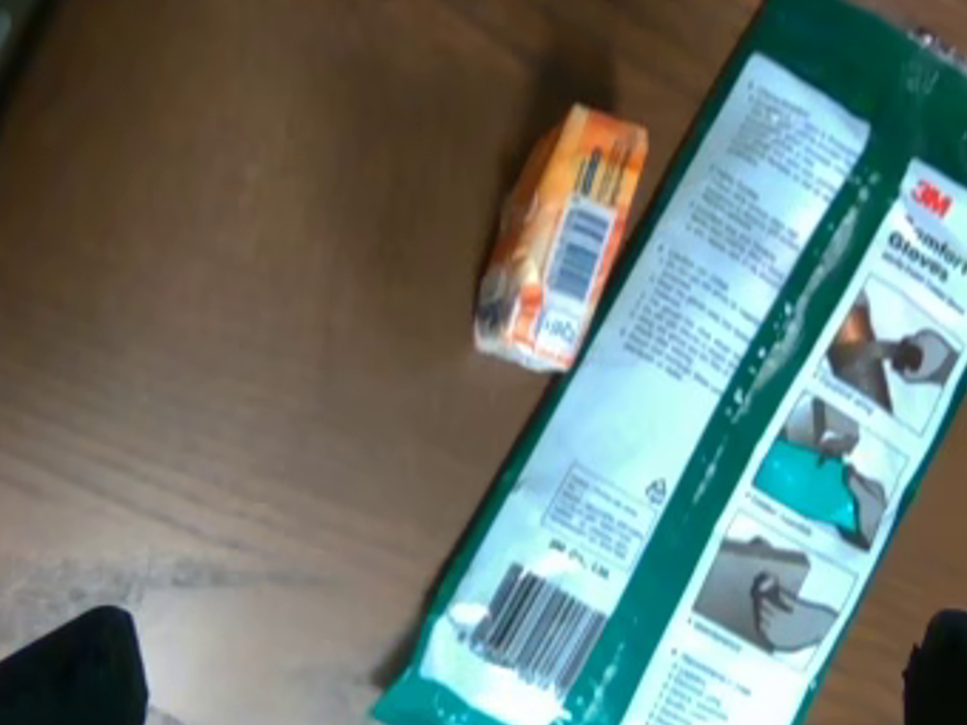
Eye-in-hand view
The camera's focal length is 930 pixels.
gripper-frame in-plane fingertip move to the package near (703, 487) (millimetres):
right: 64, then down: 113
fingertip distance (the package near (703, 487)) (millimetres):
229
